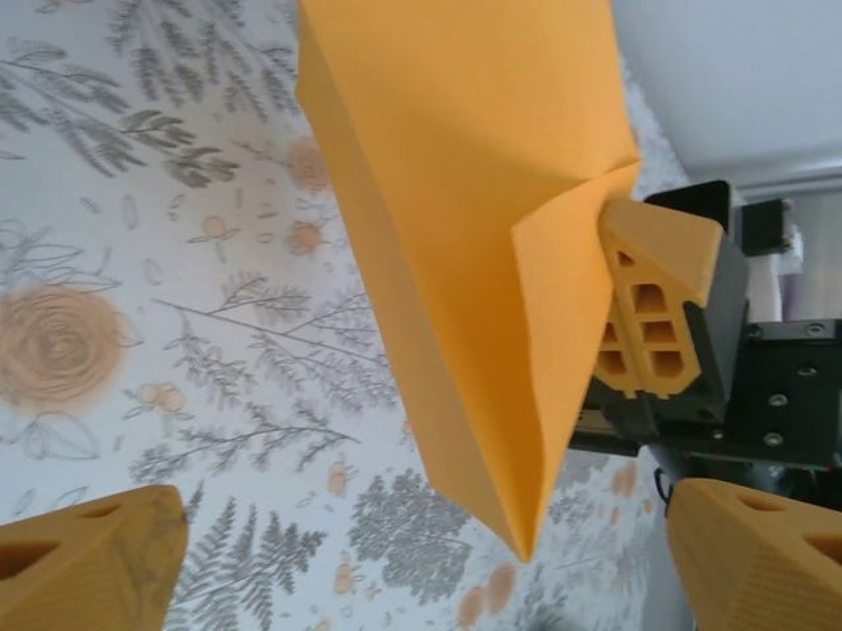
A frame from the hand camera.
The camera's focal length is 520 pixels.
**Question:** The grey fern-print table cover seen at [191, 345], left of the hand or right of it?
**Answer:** Left.

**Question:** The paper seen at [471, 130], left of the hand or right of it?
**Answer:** Right.

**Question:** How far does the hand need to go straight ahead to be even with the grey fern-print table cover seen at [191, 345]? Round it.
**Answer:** 13 centimetres in the pointing direction.

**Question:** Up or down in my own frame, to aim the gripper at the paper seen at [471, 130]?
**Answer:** To aim directly at the paper seen at [471, 130], the end effector must shift, in its own frame, up.

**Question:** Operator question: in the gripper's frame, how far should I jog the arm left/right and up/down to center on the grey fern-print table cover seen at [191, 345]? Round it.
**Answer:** Move the gripper 10 centimetres left and 4 centimetres down.

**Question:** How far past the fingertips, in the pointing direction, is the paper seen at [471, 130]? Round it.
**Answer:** About 7 centimetres.

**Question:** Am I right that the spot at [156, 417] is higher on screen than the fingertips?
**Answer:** Yes.

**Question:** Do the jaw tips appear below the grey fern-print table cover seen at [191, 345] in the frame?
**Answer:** Yes.

